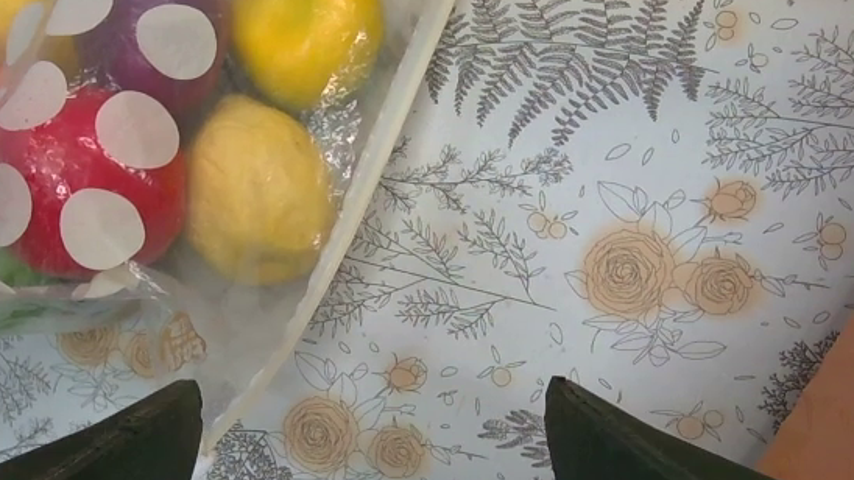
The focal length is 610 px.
Which half of the photo could you skip when looking for the part of the bag at (147, 142), right or left?
A. left
B. right
Answer: B. right
After a horizontal flip of this photo, the yellow-green fruit at (261, 215) would be on which side of the gripper: right or left?
A. right
B. left
Answer: A. right
Which edge of the image, right or left, is the yellow-green fruit at (261, 215) closer to than the gripper is?
A. right
B. left
Answer: B. left
Moving your eyes upward from the bottom of the picture, which do you hit first: the yellow-green fruit at (261, 215) or the lemon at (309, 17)?
A. the yellow-green fruit
B. the lemon
Answer: A. the yellow-green fruit
To reach the bag at (147, 142) from the image centre, should the gripper move away from or towards the image's left edge?
A. away from
B. towards
Answer: B. towards
If this photo were flipped upside down, would the lemon appear below the yellow-green fruit at (261, 215)?
A. no
B. yes
Answer: B. yes
